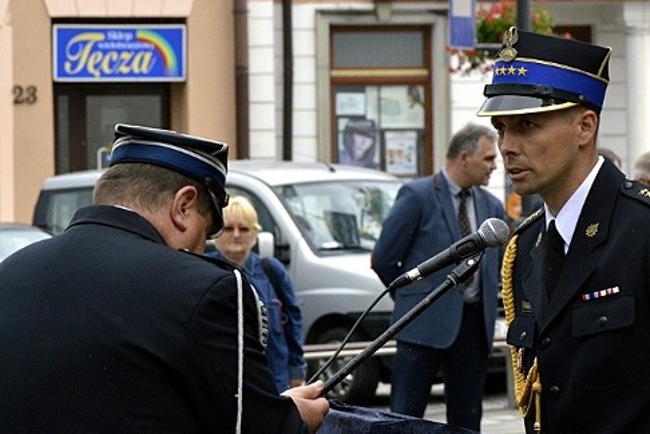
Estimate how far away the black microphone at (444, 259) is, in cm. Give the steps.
Edge pixels: (389, 288), (506, 224)
Physical size parallel to the image plane ≈ 28.6 cm
Size in the image = √((506 - 389)² + (288 - 224)²) = 133 px
Focal length ≈ 2170 px
Distance = focal length × physical size / size in the image = 2170 × 28.6 / 133 = 466.6 cm
